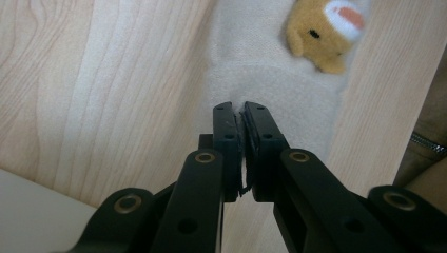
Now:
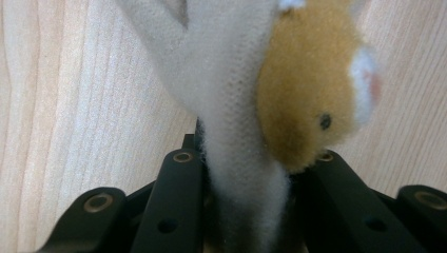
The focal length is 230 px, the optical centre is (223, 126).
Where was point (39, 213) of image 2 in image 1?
[119, 107]
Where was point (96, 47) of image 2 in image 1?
[183, 0]
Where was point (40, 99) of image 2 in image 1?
[137, 26]
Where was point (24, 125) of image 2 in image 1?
[121, 42]
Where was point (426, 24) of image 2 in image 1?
[384, 26]
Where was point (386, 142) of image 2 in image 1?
[359, 93]
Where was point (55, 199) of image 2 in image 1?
[133, 98]
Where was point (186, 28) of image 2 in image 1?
out of view
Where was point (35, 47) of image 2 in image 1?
out of view
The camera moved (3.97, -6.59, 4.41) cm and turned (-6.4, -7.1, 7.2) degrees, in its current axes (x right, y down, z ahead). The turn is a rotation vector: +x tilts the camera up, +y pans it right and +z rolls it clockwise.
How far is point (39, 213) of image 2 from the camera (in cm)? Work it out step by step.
In image 1: (119, 107)
Lens distortion: small
Without the rotation = (119, 107) rotated by (6.4, 7.1, -7.2) degrees = (148, 93)
Disparity in y = 93 − 213 = -120 px
Pixels from centre = 93 − 126 = -33 px
Depth = (focal length × move down − pixels from centre × move ahead) ÷ disparity = (230 × (-6.59) − (-33) × 4.41) ÷ (-120) = (-1515.7 − (-145.53)) ÷ (-120) = -1370.17 ÷ (-120) = 11.4 cm
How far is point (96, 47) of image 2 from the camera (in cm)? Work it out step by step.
In image 1: (183, 0)
Lens distortion: small
Without the rotation = (183, 0) rotated by (6.4, 7.1, -7.2) degrees = (192, -28)
Disparity in x = 192 − 96 = 96 px
Pixels from centre = 192 − 223 = -31 px
Depth = (focal length × move right − pixels from centre × move ahead) ÷ disparity = (230 × 3.97 − (-31) × 4.41) ÷ 96 = (913.1 − (-136.71)) ÷ 96 = 1049.81 ÷ 96 = 10.9 cm
